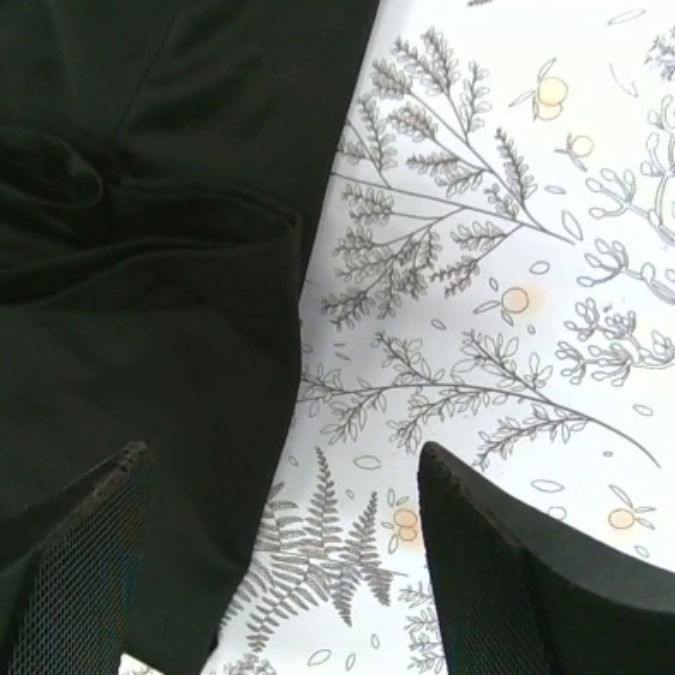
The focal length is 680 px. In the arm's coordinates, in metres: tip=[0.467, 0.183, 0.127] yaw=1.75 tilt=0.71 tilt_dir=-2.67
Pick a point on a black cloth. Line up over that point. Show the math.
Black cloth: at (76, 146)
Going straight down, the gripper lands at: (358, 365)
Error right in the picture ≈ -0.101 m
Error up in the picture ≈ 0.080 m
Picture right, in the arm's axes = (cos(yaw), sin(yaw)) = (cos(1.75), sin(1.75)) = (-0.178, 0.984)
Picture up, in the arm's axes = (-sin(yaw), cos(yaw)) = (-0.984, -0.178)
Move = error right × picture right + error up × picture up = -0.101 × (-0.178, 0.984) + 0.080 × (-0.984, -0.178) = (-0.061, -0.114) m
New position = tip + move = (0.467, 0.183) + (-0.061, -0.114) = (0.406, 0.069) m
Distance to move = √((-0.061)² + (-0.114)²) = 0.129 m
Already lined up (within 0.02 m)? 0.129 ≥ 0.02, so no
